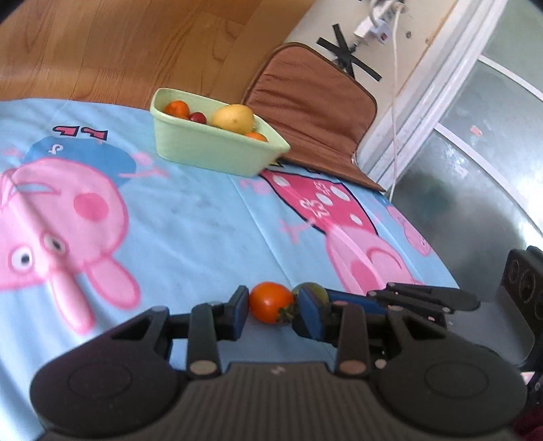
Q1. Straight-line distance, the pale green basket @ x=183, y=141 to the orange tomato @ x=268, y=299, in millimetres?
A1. 182 mm.

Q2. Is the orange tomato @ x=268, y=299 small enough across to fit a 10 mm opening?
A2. No.

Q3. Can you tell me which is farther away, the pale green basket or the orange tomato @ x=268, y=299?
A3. The pale green basket.

